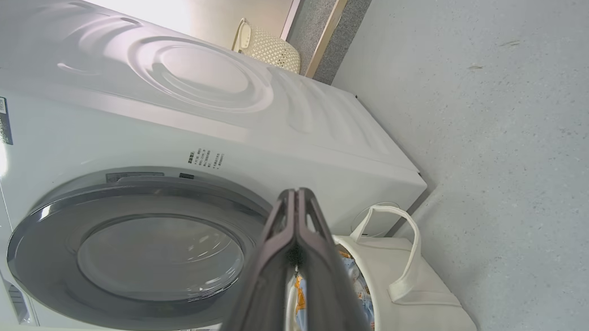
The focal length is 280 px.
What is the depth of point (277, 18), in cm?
123.2
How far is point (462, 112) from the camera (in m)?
0.555
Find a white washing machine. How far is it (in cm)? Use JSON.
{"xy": [128, 138], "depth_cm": 37.0}
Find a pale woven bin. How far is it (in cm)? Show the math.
Location: (264, 46)
Edges: (237, 33), (299, 58)
Span in the image = √((299 - 237)² + (58 - 33)²) = 67 px
Real span ≈ 24.6 cm
Depth = focal length × real span / span in the image = 280 × 24.6 / 67 = 102.8 cm
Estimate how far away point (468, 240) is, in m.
0.488
